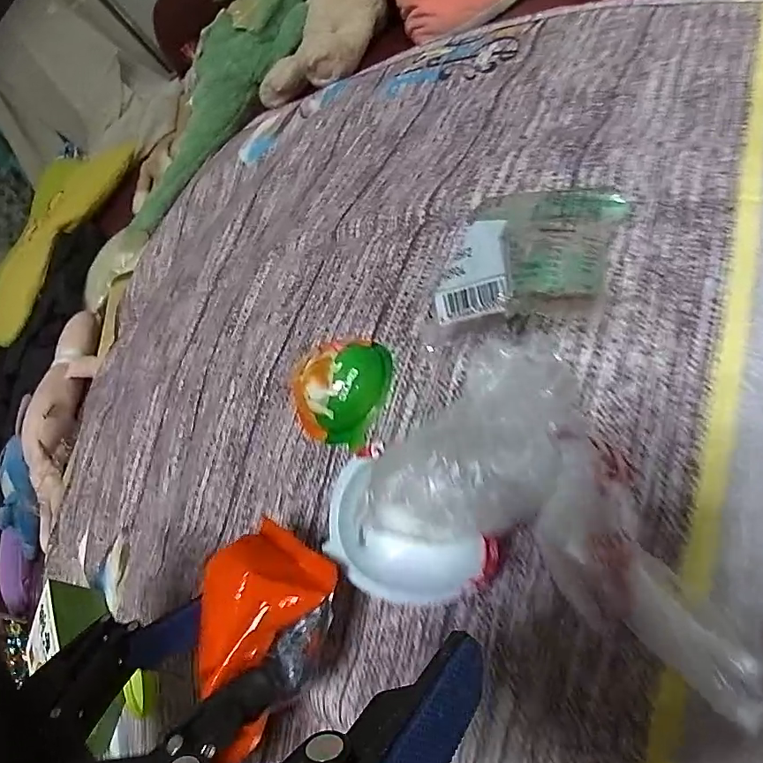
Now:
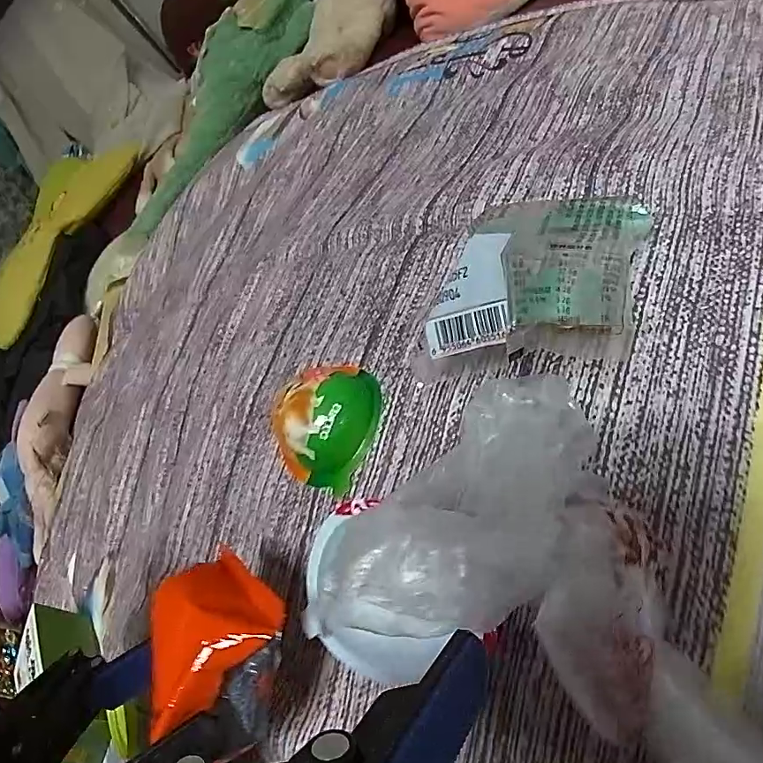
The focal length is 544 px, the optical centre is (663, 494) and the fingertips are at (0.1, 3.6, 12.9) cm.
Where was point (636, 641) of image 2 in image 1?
[618, 538]
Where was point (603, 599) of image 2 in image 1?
[590, 506]
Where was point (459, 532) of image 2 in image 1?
[467, 458]
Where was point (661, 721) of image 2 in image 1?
[640, 606]
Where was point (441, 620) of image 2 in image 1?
[458, 524]
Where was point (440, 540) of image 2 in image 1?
[456, 459]
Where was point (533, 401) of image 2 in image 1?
[527, 357]
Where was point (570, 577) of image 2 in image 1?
[563, 491]
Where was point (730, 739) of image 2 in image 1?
[700, 624]
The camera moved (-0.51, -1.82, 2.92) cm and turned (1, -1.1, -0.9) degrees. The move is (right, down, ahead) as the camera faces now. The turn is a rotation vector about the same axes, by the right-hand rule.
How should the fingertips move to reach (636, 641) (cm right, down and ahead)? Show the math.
In image 1: (618, 538)
Lens distortion: small
Without the rotation = (618, 538) rotated by (-1, 1.1, 0.9) degrees = (628, 547)
Parallax in y = 547 - 641 = -94 px
Pixels from centre = 547 - 494 = 53 px
Depth = (focal length * move down - pixels from centre * move ahead) / parallax = (544 * (-1.82) - 53 * 2.92) / (-94) = (-990.08 - 154.76) / (-94) = -1144.84 / (-94) = 12.2 cm
Right of the camera = (x - centre x) * depth / focal length = (636 - 663) * 12.2 / 544 = -0.6 cm
Down from the camera = (y - centre y) * depth / focal length = (641 - 494) * 12.2 / 544 = 3.3 cm
Offset = (right, down, depth) - fingertips = (-0.6, 3.3, 12.2) - (0.1, 3.6, 12.9) = (-0.7, -0.3, -0.7) cm
Would closing now pinch that exact spot? yes
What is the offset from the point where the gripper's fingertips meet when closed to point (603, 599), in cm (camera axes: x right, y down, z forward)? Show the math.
In image 1: (590, 506)
Lens distortion: small
Without the rotation = (590, 506) rotated by (-1, 1.1, 0.9) degrees = (600, 514)
Parallax in y = 514 - 599 = -85 px
Pixels from centre = 514 - 494 = 20 px
Depth = (focal length * move down - pixels from centre * move ahead) / parallax = (544 * (-1.82) - 20 * 2.92) / (-85) = (-990.08 - 58.4) / (-85) = -1048.48 / (-85) = 12.3 cm
Right of the camera = (x - centre x) * depth / focal length = (603 - 663) * 12.3 / 544 = -1.4 cm
Down from the camera = (y - centre y) * depth / focal length = (599 - 494) * 12.3 / 544 = 2.4 cm
Offset = (right, down, depth) - fingertips = (-1.4, 2.4, 12.3) - (0.1, 3.6, 12.9) = (-1.5, -1.2, -0.6) cm
Would closing now pinch that exact spot? maybe
